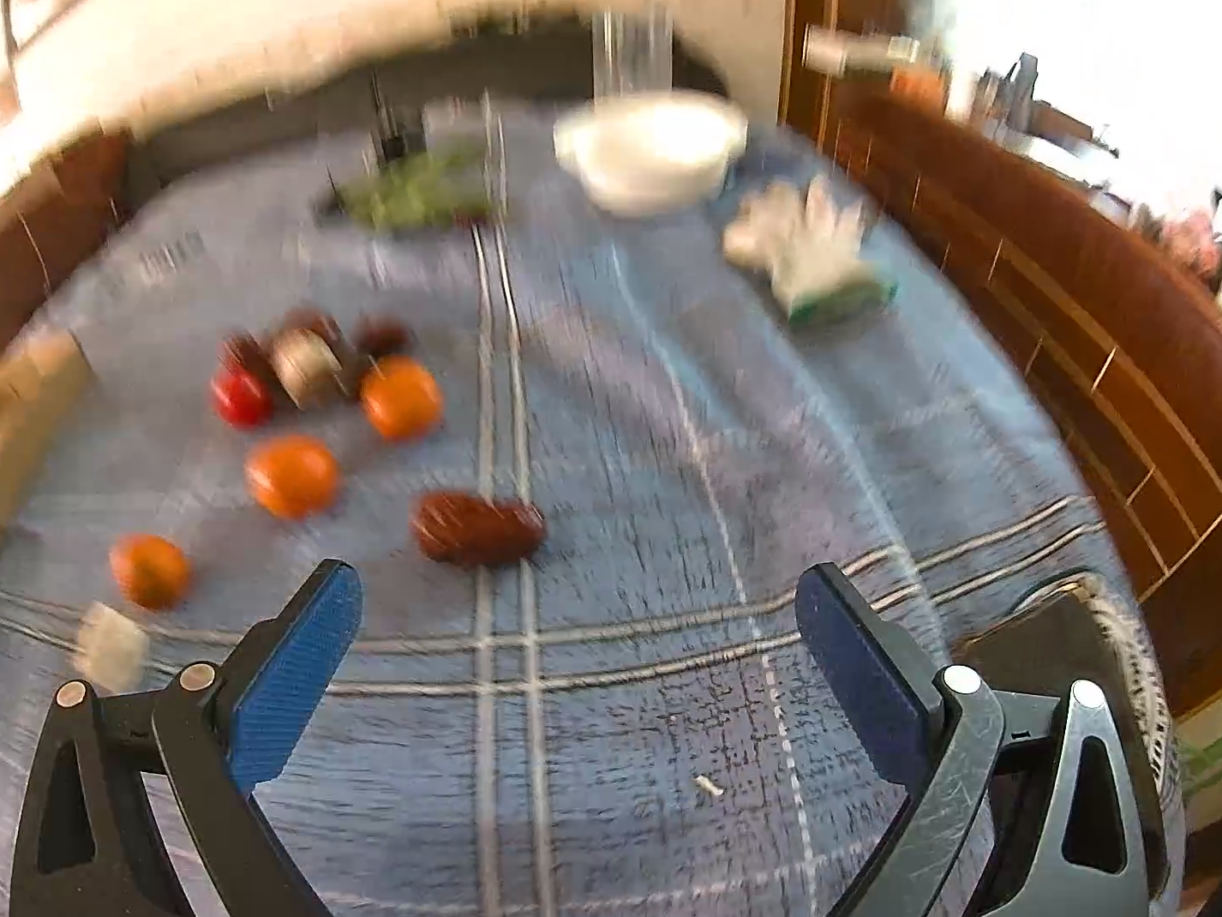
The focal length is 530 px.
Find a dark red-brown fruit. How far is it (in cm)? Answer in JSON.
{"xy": [477, 529], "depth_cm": 16.7}
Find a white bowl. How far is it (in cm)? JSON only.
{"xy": [651, 152], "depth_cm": 41.1}
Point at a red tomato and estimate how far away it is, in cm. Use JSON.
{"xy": [242, 398], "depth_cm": 21.6}
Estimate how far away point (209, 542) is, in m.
0.180
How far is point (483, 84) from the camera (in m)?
1.120
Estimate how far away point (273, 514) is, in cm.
19.2
